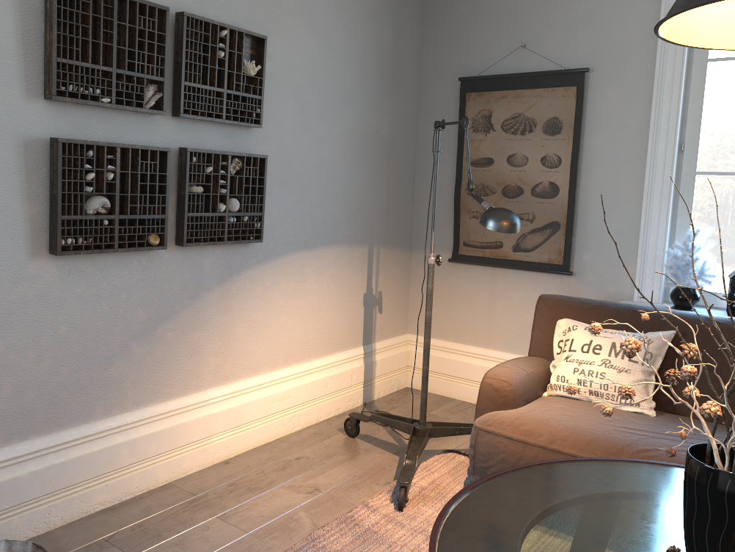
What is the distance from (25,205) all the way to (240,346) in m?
1.22

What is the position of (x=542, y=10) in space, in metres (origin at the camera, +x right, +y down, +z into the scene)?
(0.99, -1.50, 3.68)

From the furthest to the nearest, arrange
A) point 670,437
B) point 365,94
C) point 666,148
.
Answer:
point 365,94 → point 666,148 → point 670,437

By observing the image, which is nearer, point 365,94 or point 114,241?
point 114,241

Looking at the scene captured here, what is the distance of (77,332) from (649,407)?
2.30 meters

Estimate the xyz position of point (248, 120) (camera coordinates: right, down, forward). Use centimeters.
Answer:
(-55, -71, 297)

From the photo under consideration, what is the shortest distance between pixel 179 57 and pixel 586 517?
2.23m

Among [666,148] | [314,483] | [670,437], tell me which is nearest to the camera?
[670,437]

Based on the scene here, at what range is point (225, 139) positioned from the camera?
9.66 feet

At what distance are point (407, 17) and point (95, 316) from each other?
2.62 meters

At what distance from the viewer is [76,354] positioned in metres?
2.48

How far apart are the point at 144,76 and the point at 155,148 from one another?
274 millimetres

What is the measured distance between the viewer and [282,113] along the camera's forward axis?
3.22 meters

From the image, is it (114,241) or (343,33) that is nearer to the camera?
(114,241)

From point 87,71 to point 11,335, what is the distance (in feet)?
3.19

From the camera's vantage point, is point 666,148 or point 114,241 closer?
point 114,241

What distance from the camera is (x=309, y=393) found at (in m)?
3.56

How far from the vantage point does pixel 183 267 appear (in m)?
2.83

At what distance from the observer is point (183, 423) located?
2.88m

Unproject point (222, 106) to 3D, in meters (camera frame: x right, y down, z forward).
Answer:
(-0.63, -0.74, 2.84)

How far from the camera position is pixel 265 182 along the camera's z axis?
308 cm

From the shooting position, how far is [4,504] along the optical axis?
2.28 m

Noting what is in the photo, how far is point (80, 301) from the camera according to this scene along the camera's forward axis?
246cm
